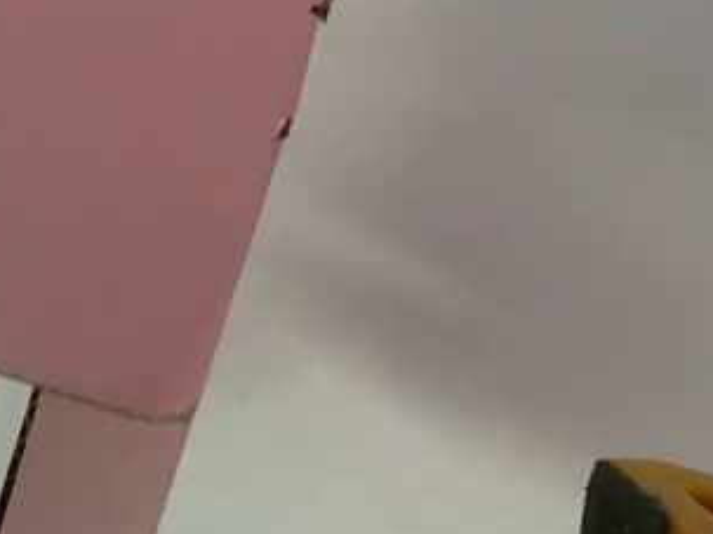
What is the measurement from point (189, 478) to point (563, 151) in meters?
0.207

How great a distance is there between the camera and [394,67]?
39.5cm

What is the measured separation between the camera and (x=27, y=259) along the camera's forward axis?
0.069 metres

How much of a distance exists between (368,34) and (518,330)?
6.47 inches

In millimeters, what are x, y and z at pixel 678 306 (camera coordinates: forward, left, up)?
(289, -97, -11)

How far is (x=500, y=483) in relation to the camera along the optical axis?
30.9cm

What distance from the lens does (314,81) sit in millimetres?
425

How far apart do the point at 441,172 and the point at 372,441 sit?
0.105m

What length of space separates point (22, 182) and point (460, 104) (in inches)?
12.16

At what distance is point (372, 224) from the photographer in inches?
14.81

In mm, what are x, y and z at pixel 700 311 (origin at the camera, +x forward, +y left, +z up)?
(284, -101, -12)

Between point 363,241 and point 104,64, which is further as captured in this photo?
point 363,241

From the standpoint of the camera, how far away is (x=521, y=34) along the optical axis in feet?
1.173

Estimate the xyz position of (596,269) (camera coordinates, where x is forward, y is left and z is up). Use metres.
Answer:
(0.310, -0.078, 0.000)

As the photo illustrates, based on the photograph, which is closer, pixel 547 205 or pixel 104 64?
pixel 104 64

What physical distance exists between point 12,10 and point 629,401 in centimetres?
25.1

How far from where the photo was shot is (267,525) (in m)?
0.364

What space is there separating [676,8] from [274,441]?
0.724ft

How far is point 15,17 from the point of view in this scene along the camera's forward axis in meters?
0.073

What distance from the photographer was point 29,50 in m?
0.073
